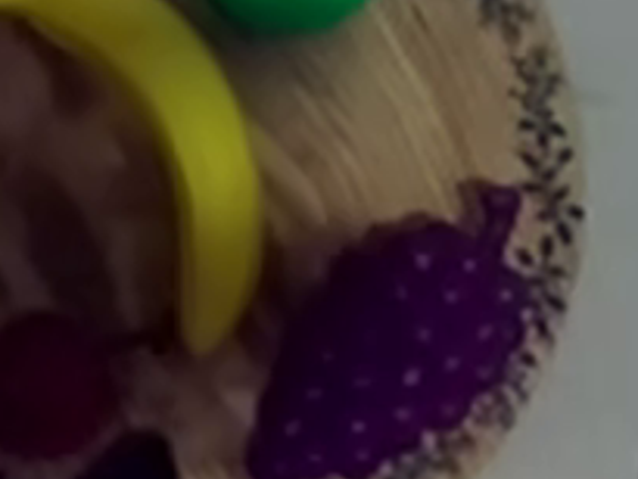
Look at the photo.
Distance of the spot at column 322, row 349 from the lens?
(A) 26 inches (B) 16 inches (C) 10 inches (D) 41 inches
Answer: B
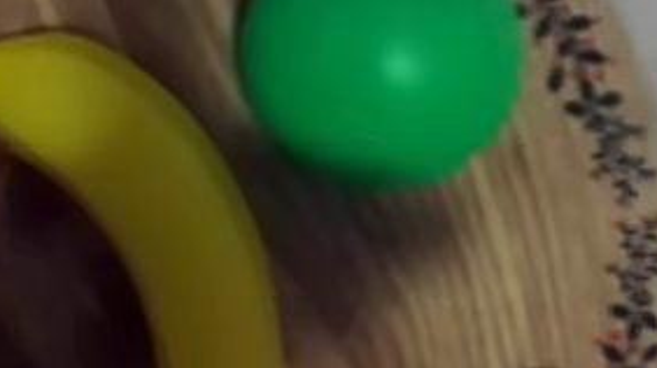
Distance of the spot at column 15, row 292 from the lens?
(A) 4 inches (B) 2 inches (C) 1 inch (D) 9 inches
Answer: D
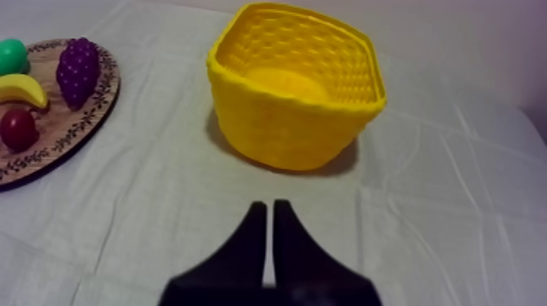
Distance of the spot at column 99, row 183 from the lens?
(A) 37 inches (B) 6 inches (C) 20 inches (D) 11 inches
Answer: D
